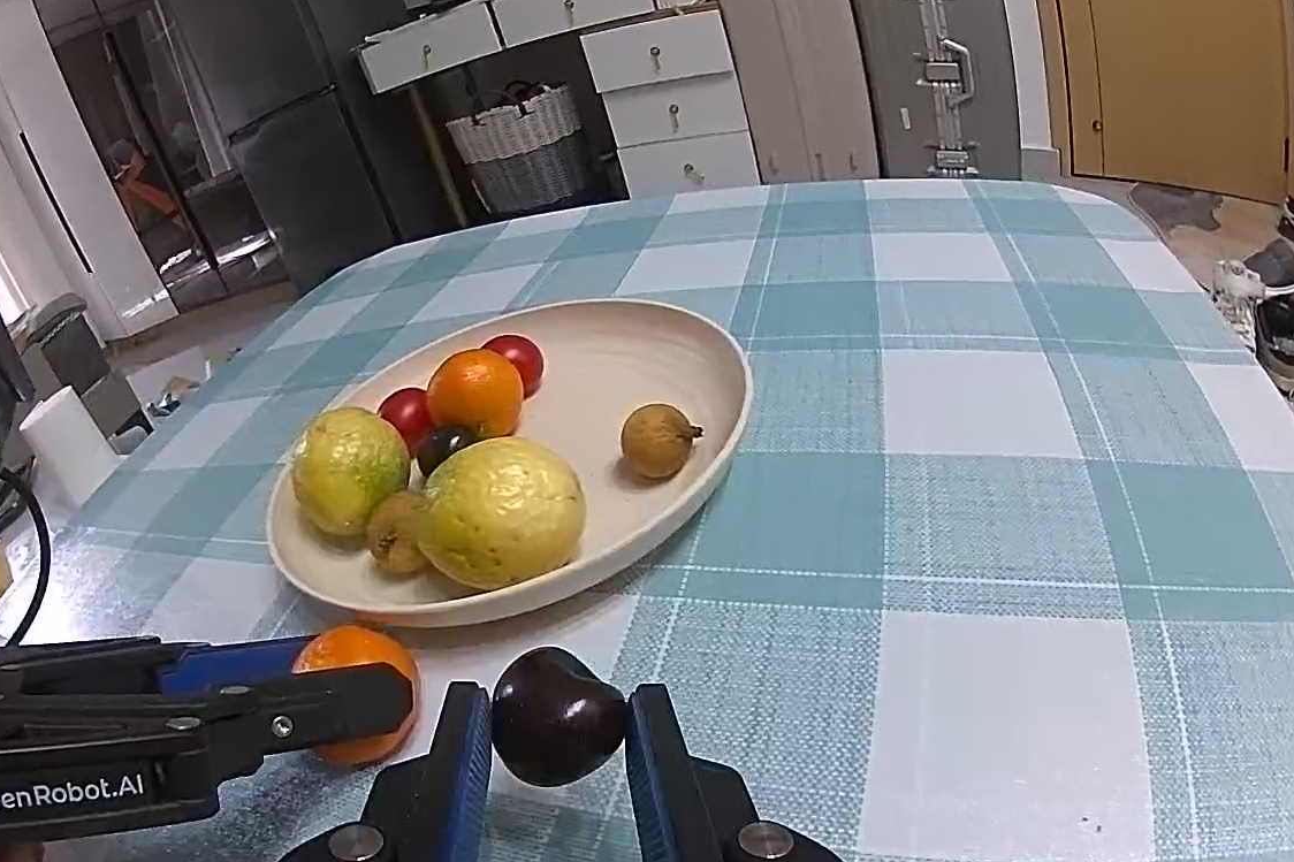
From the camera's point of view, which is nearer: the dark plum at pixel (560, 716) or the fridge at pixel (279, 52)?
The nearer to the camera, of the dark plum at pixel (560, 716) and the fridge at pixel (279, 52), is the dark plum.

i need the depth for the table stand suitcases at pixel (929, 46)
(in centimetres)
The estimated depth of the table stand suitcases at pixel (929, 46) from the camera is 119.3 centimetres.

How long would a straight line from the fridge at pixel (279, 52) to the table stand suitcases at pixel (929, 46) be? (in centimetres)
The segment joining the fridge at pixel (279, 52) and the table stand suitcases at pixel (929, 46) has a length of 191.2 centimetres.

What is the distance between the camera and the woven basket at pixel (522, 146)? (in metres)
Looking through the camera, the woven basket at pixel (522, 146) is about 1.805 metres away.

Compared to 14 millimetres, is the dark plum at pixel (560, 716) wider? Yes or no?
yes

